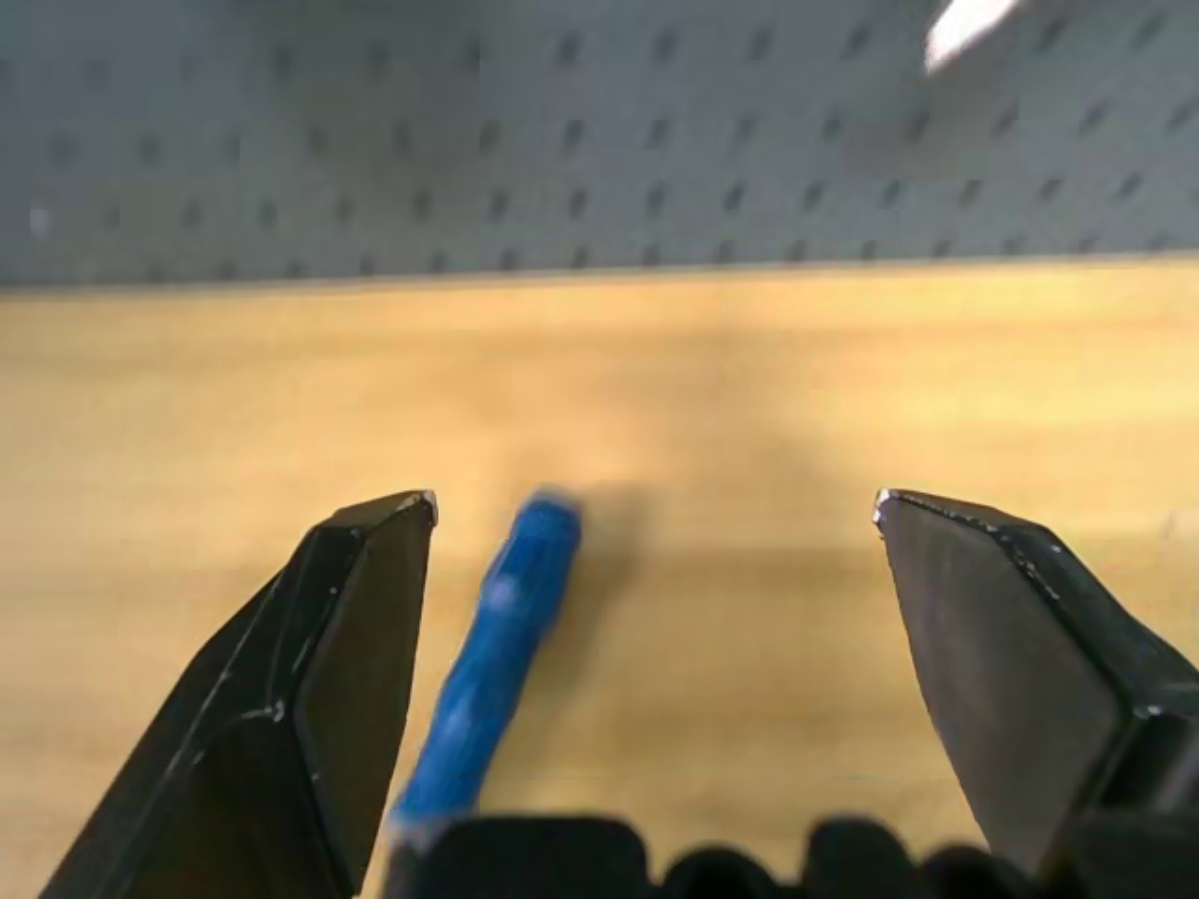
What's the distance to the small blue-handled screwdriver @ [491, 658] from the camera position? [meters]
0.182

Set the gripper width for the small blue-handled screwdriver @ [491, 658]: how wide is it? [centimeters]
1.7

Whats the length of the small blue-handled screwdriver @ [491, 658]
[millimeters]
86

